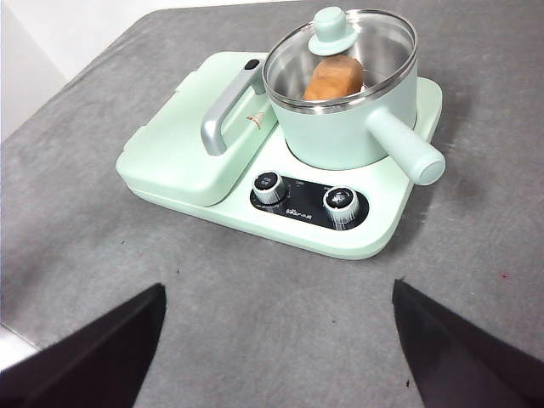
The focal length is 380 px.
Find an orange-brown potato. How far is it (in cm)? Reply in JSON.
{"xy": [337, 78], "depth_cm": 37.8}
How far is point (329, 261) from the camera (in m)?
0.411
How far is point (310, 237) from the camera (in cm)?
37.5
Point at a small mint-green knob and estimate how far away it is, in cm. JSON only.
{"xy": [335, 36], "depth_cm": 35.7}
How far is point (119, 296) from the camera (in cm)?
46.1
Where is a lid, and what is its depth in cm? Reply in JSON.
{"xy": [376, 37], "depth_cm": 40.0}
